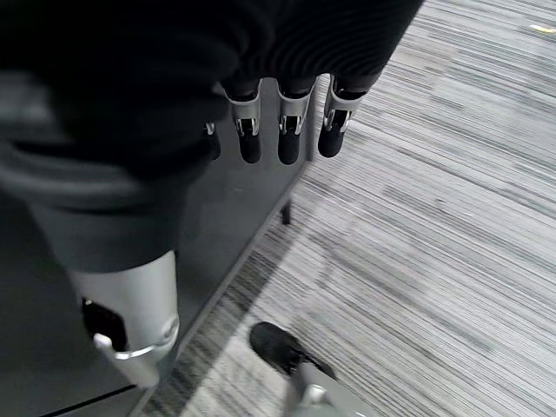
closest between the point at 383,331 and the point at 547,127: point at 383,331
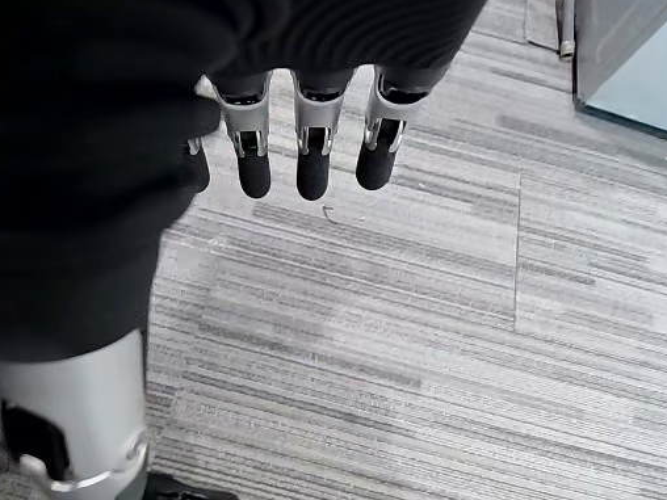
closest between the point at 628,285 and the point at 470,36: point at 628,285
